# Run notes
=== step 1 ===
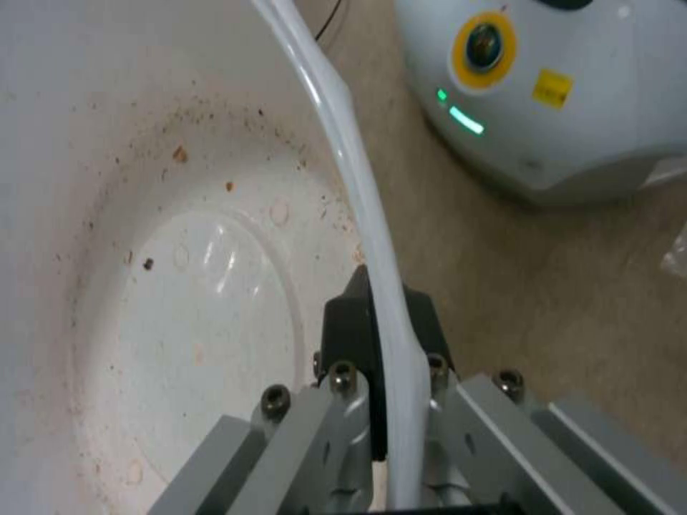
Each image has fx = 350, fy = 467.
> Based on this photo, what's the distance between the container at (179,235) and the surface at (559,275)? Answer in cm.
The direct distance between the container at (179,235) and the surface at (559,275) works out to 62.5cm.
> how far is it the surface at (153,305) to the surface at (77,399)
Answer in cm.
The direct distance between the surface at (153,305) and the surface at (77,399) works out to 6.0cm.
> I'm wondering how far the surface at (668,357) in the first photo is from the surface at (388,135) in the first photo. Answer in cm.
The segment joining the surface at (388,135) in the first photo and the surface at (668,357) in the first photo has a length of 55.7cm.
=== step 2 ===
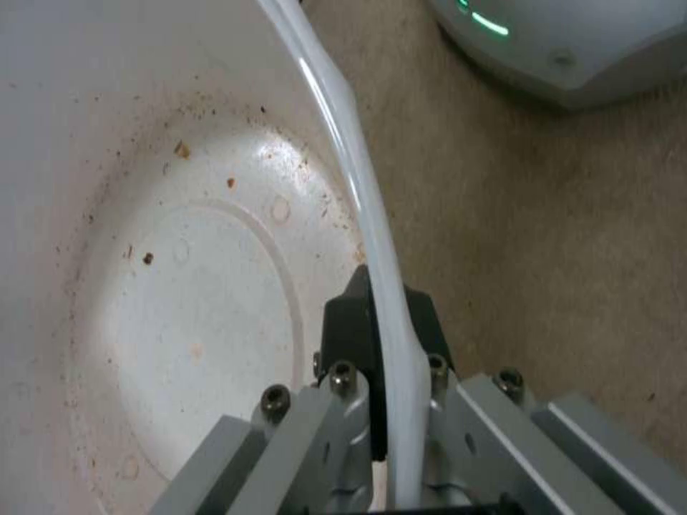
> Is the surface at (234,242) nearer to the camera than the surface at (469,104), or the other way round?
Comparing the surface at (469,104) and the surface at (234,242), the smaller distance from the camera belongs to the surface at (234,242).
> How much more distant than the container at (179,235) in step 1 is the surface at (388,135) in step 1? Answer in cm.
The range offset of the surface at (388,135) in step 1 beyond the container at (179,235) in step 1 is 55.4cm.
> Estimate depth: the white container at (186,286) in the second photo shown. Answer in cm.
The distance between the lens and the white container at (186,286) in the second photo shown is 19.4cm.
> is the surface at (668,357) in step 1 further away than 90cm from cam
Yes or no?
No.
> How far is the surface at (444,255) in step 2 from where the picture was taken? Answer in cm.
Along the camera's viewing axis, the surface at (444,255) in step 2 is 68.6cm out.
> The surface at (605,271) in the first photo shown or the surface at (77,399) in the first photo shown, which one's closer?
Comparing the surface at (77,399) in the first photo shown and the surface at (605,271) in the first photo shown, the smaller distance from the camera belongs to the surface at (77,399) in the first photo shown.
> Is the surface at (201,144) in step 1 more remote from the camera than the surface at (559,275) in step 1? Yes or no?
No.
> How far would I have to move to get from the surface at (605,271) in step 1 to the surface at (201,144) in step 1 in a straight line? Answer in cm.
The vector from the surface at (605,271) in step 1 to the surface at (201,144) in step 1 has a length of 65.4cm.
